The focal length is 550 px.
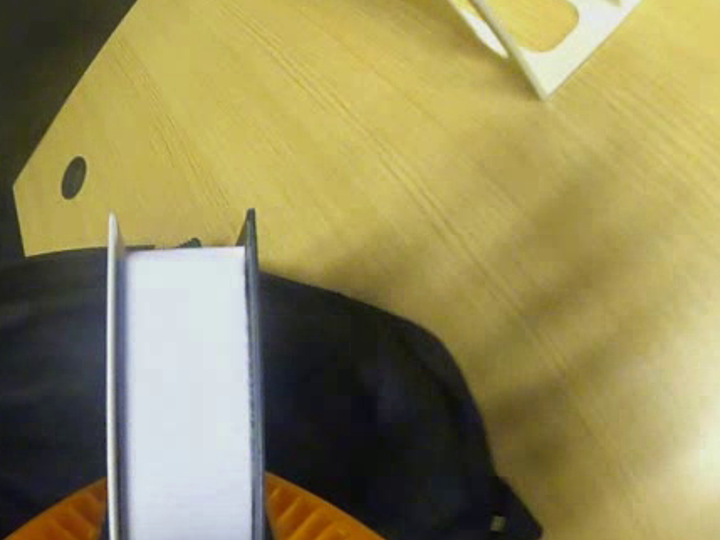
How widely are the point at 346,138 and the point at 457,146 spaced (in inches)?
3.57

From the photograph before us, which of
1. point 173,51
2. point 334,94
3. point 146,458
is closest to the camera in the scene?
point 146,458

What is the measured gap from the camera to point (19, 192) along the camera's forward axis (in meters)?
0.659

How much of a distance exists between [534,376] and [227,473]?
22.4cm

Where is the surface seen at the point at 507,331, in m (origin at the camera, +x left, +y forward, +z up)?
(-0.089, 0.309, -0.039)

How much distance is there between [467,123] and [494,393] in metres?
0.188

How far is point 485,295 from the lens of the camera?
32.1 cm

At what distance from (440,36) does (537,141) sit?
11.3 centimetres

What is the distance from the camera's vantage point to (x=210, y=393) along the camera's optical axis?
0.395 feet

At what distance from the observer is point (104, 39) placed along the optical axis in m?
0.573

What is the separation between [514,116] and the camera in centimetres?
32.3

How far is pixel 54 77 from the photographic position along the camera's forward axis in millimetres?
572

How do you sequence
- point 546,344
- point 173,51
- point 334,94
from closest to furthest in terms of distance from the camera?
point 546,344, point 334,94, point 173,51

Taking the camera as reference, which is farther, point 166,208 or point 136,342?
point 166,208

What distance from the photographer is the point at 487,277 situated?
0.323m

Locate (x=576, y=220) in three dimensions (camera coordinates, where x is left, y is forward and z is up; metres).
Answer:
(-0.129, 0.295, 0.030)

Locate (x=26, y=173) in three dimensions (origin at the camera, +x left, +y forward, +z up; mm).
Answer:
(472, 656, 163)

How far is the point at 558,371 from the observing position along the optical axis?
0.288m

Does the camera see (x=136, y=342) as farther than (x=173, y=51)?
No

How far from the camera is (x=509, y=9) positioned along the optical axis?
0.334 metres

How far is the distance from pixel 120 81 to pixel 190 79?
13.4 centimetres

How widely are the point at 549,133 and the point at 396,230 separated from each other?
12.5cm

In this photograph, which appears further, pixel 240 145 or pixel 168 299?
pixel 240 145
